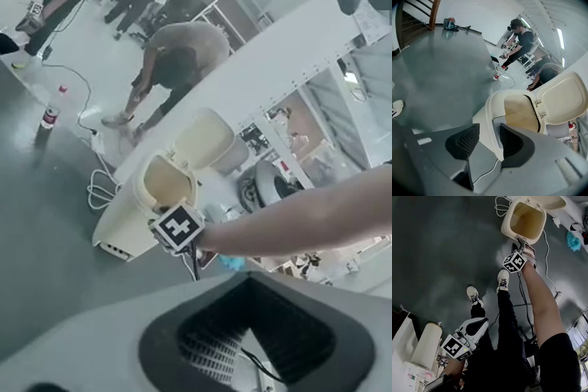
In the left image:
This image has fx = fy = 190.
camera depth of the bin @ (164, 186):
796mm.
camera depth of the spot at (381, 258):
2841mm.
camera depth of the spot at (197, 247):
385mm.
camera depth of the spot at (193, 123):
619mm.
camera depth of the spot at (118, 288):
732mm.
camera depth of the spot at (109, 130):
1610mm.
